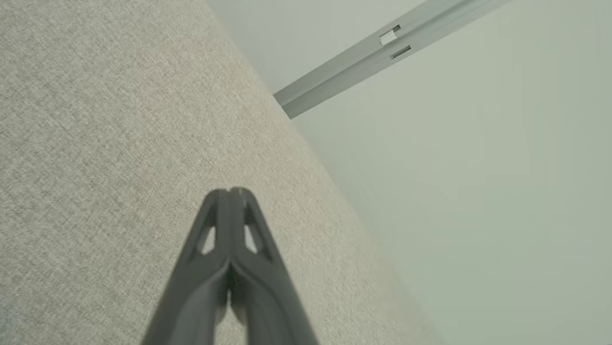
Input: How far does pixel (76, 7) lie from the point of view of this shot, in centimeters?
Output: I'd say 20.8 cm.
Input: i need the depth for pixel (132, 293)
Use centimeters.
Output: The camera is 16.9 cm from pixel (132, 293).
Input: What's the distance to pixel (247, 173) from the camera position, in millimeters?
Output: Depth: 302 mm.
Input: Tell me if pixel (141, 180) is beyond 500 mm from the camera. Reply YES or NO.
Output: NO
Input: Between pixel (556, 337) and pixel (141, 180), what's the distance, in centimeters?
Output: Roughly 128.4 cm in a straight line.
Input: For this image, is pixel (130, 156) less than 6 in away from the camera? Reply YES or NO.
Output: NO
